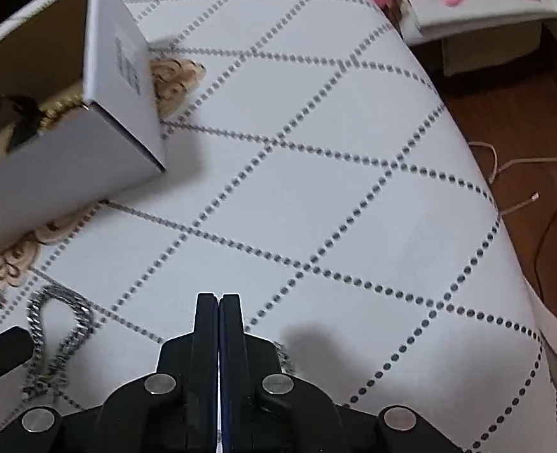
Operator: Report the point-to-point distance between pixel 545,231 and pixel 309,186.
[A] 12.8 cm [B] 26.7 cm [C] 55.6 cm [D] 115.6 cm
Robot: C
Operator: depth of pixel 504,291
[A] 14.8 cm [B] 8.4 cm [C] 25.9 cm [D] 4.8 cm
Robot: A
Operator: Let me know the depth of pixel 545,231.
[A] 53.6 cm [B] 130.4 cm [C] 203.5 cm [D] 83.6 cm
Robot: A
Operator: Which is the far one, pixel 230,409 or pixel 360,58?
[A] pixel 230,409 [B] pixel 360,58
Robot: B
